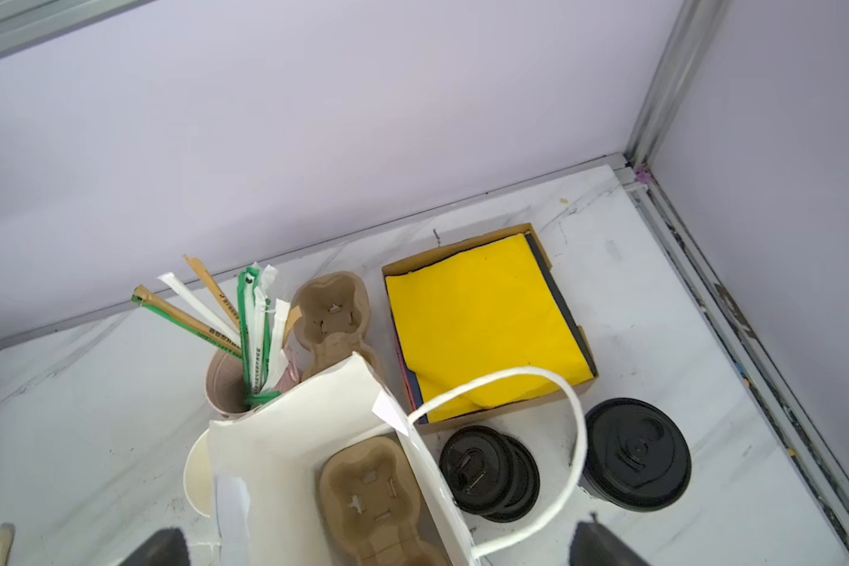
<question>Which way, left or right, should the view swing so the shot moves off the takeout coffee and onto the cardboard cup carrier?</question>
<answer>left</answer>
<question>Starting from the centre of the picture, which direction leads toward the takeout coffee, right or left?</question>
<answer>right</answer>
